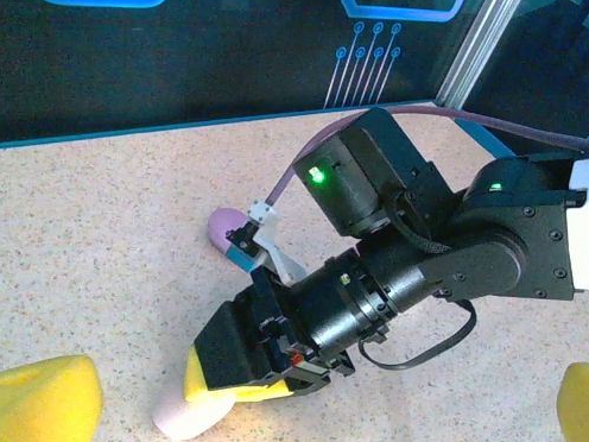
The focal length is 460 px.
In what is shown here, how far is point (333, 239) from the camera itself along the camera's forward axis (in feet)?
1.709

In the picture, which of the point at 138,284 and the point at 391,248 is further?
the point at 138,284

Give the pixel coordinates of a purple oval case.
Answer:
(225, 225)

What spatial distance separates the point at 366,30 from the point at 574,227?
53.7cm

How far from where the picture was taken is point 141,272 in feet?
1.421

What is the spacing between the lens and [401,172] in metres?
0.268

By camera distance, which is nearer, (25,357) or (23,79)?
(25,357)

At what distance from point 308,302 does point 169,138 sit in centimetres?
35.4

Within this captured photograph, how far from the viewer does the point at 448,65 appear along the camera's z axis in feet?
2.668

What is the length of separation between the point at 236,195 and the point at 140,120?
6.83 inches

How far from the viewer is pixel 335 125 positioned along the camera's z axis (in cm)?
32.0

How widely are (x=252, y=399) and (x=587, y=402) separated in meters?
0.297

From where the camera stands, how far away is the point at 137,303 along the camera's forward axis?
0.409 m

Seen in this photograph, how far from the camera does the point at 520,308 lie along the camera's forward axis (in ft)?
1.680

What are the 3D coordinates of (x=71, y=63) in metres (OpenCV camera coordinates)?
(-0.238, -0.169, 0.504)

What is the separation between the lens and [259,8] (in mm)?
564

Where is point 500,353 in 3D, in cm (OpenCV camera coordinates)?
(21.1, 13.5, 46.0)

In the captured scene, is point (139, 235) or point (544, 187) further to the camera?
point (139, 235)
